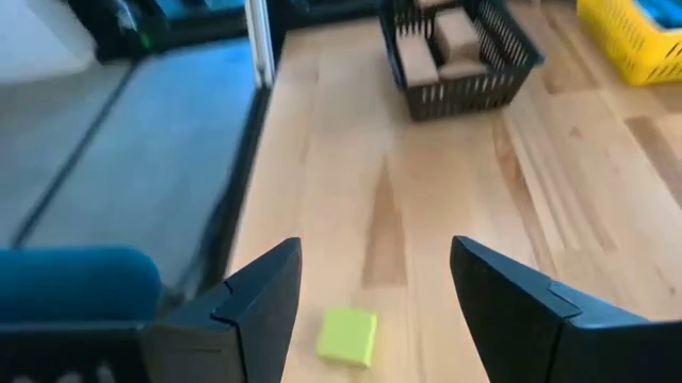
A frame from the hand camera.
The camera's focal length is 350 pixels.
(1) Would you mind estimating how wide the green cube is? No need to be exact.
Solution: 3 centimetres.
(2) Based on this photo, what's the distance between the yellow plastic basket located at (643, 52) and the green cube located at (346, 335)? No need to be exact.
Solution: 31 centimetres.
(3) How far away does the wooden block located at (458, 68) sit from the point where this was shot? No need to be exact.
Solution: 33 centimetres.
